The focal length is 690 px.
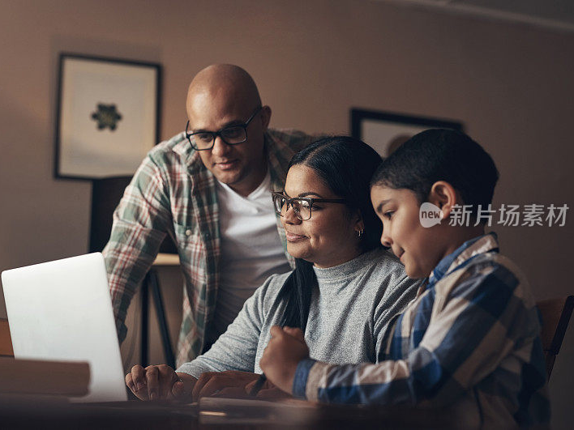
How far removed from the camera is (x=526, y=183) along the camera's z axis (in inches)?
164

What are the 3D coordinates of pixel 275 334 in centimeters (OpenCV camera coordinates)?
(-2, 15, 89)

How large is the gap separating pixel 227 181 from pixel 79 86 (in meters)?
1.60

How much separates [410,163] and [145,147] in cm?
245

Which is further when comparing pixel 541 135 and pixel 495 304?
pixel 541 135

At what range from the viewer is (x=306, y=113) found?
360 cm

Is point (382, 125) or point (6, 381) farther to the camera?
point (382, 125)

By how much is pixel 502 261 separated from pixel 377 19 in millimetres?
3163

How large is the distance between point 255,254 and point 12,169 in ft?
5.23

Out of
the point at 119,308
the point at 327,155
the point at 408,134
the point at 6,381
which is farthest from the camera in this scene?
the point at 408,134

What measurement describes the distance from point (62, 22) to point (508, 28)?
8.36 feet

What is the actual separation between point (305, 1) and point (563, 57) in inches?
68.8

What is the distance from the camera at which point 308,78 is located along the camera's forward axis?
11.9 ft

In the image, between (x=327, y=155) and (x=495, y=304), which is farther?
(x=327, y=155)

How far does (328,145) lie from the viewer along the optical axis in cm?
139

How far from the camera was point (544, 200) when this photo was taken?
4.25 metres

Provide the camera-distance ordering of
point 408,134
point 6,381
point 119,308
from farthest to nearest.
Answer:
point 408,134, point 119,308, point 6,381

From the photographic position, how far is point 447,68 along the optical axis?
13.1 feet

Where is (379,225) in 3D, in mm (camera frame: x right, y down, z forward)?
(183, 21, 1388)

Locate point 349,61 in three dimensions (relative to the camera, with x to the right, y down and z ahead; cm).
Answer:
(33, -82, 373)

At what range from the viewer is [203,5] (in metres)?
3.44

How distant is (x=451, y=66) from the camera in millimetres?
3996

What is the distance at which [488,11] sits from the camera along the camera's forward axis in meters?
4.03
